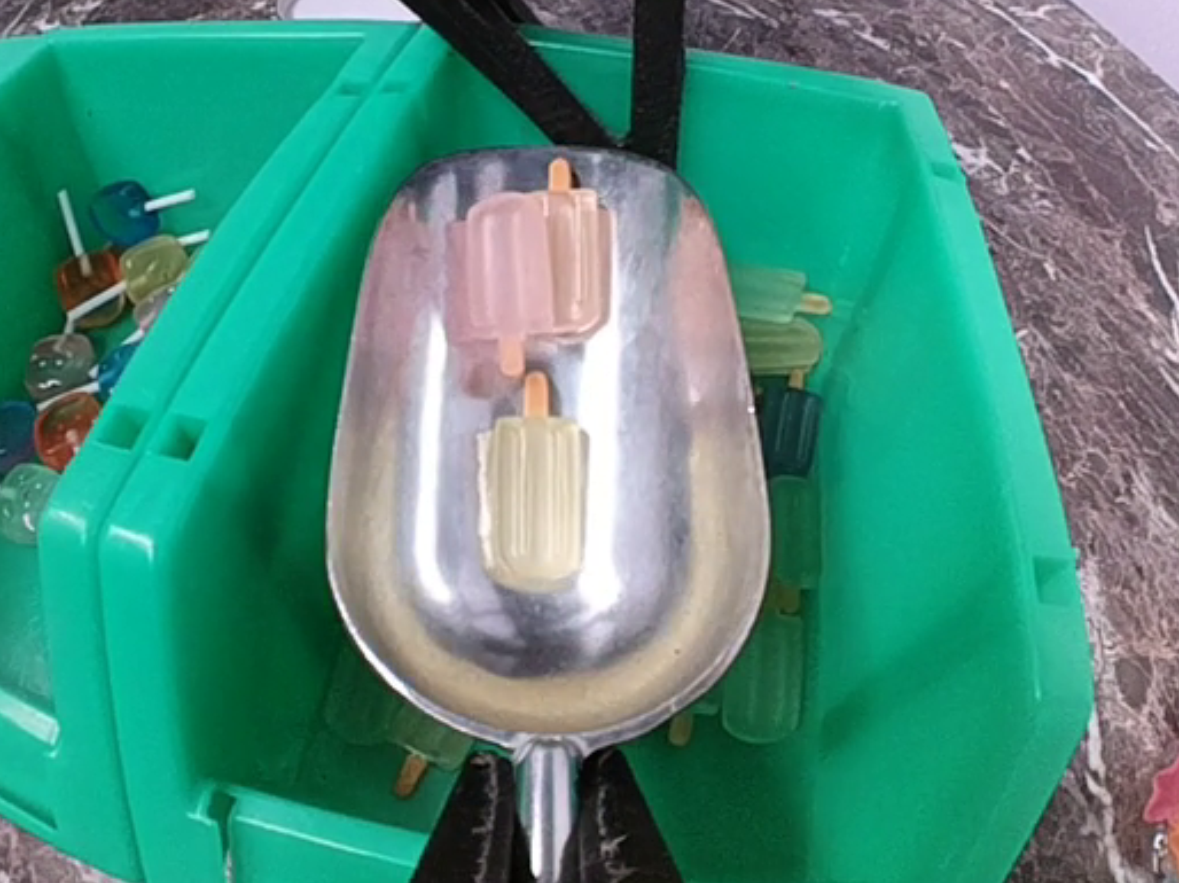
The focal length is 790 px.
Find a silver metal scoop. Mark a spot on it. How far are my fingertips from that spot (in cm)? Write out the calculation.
Where the fingertips would meet: at (543, 783), depth ≈ 9.4 cm
Silver metal scoop: at (549, 602), depth ≈ 8.8 cm
Forward = object depth − fingertip depth = 8.8 − 9.4 = -0.6 cm
Right of the fingertips ≈ 0.1 cm
Down from the fingertips ≈ -2.7 cm
Total distance = √(forward² + right² + down²) = √((-0.6)² + 0.1² + (-2.7)²) = 2.8 cm
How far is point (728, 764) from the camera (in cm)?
15.3
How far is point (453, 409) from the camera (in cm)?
10.0
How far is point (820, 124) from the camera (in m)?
0.16
